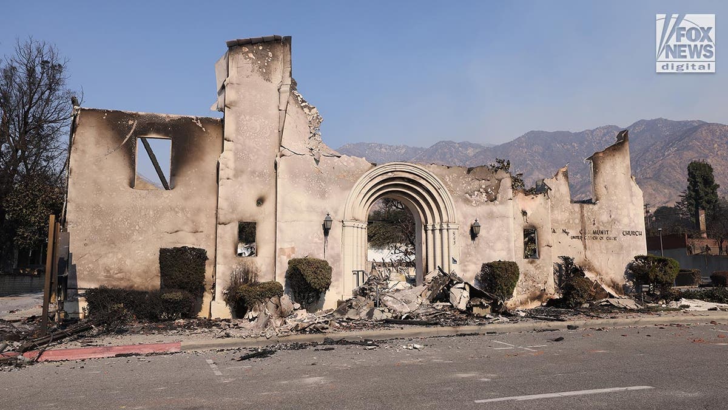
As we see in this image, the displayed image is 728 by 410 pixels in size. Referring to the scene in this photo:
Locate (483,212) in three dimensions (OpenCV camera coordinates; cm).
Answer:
(378, 23, 1656)

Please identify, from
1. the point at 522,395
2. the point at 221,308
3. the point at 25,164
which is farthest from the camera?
the point at 25,164

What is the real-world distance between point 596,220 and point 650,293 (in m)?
2.92

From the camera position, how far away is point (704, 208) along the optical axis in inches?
2333

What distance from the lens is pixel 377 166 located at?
52.3 feet

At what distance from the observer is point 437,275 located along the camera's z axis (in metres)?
14.9

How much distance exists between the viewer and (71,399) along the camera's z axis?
5.99 meters

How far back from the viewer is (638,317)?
43.6 feet

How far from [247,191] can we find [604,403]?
1141cm

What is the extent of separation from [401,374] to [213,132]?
416 inches

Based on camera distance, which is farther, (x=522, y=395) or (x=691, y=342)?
(x=691, y=342)

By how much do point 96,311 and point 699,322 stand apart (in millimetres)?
15241

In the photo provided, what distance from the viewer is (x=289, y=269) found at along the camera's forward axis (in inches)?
569

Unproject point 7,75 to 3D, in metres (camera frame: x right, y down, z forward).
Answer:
(-20.09, -7.32, 29.42)

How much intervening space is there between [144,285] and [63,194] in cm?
1498

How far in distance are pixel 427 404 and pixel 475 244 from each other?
1125cm

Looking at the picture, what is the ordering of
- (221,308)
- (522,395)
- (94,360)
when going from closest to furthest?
(522,395)
(94,360)
(221,308)

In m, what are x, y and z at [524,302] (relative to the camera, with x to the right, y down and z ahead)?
(5.11, 3.09, 16.61)

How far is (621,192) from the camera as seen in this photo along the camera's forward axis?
1869 centimetres

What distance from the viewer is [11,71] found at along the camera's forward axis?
29.5m

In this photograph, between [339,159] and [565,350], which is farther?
[339,159]

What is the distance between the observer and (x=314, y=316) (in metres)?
13.0

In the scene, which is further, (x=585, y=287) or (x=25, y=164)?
(x=25, y=164)
